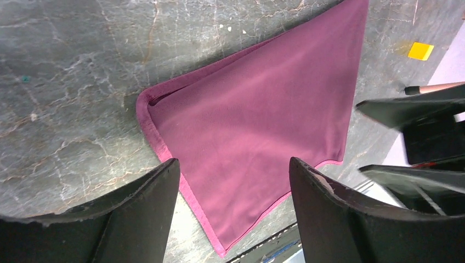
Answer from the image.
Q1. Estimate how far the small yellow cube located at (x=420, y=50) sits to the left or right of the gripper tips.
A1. 32.3 cm to the right, more or less.

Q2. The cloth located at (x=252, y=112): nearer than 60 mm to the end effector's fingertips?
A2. No.

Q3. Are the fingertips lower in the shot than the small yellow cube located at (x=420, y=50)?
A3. Yes.

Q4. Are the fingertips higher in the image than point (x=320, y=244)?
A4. Yes.

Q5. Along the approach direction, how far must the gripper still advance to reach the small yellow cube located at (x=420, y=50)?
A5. About 28.4 cm along the axis.

